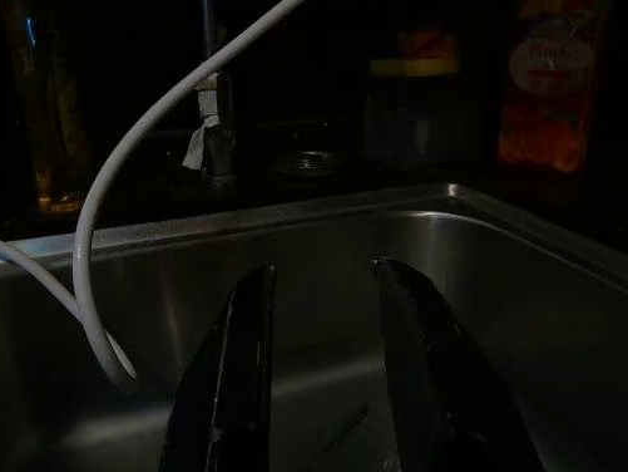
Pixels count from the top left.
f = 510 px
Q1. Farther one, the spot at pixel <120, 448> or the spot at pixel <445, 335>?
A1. the spot at pixel <120, 448>

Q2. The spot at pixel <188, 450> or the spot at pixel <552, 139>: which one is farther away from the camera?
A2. the spot at pixel <552, 139>

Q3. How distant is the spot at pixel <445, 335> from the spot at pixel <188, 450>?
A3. approximately 0.041 m

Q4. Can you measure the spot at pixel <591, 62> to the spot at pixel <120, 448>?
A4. approximately 0.588 m

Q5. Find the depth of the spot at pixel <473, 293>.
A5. approximately 0.530 m

